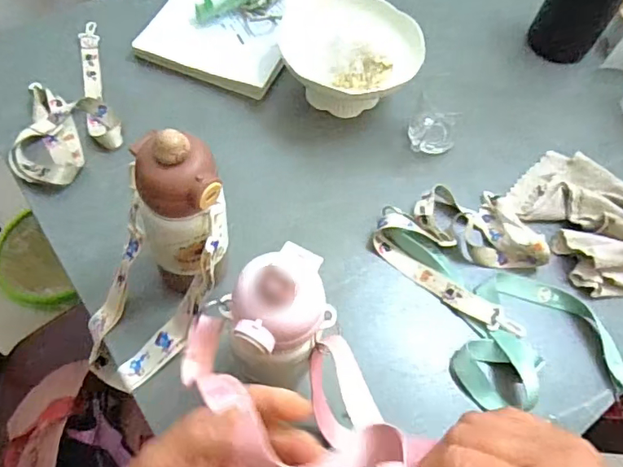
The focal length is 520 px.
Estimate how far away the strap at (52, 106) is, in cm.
72.0
